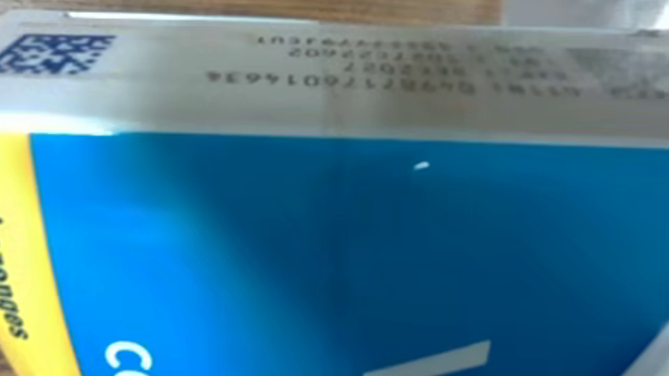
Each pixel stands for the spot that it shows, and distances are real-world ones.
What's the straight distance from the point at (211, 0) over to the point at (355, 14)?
roughly 4.9 centimeters

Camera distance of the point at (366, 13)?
roughly 17.6 centimeters

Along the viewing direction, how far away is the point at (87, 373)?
roughly 5.3 centimeters

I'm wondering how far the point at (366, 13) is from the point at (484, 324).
roughly 14.7 centimeters

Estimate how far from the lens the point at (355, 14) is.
roughly 17.5 centimeters

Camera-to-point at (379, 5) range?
roughly 17.6 centimeters

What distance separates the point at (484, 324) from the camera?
roughly 5.0 centimeters

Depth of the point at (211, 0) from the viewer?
roughly 16.4 centimeters

